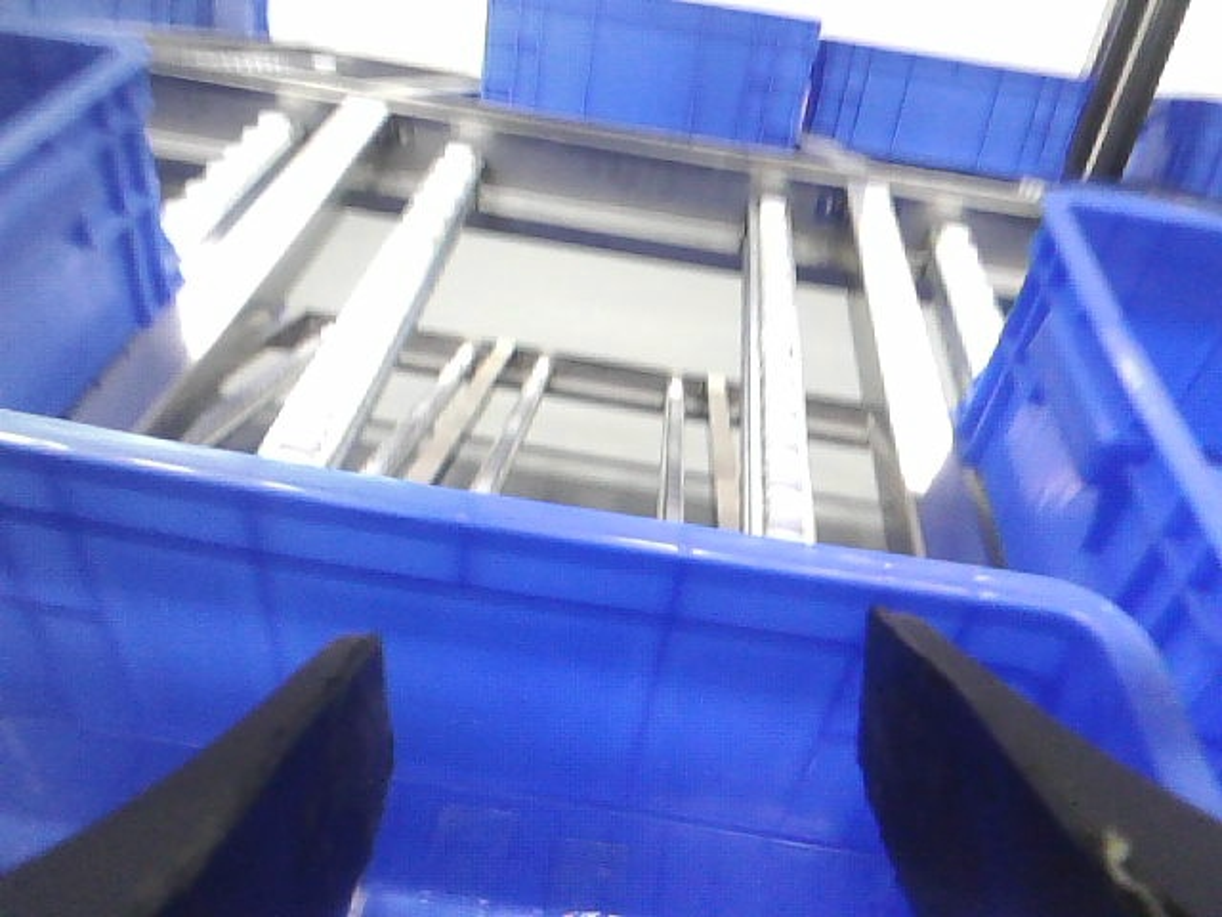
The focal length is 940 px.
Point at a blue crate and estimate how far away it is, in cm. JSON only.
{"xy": [669, 65], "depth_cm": 121.2}
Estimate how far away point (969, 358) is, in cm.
74.7
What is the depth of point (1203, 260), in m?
0.56
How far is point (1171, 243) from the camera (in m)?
0.56
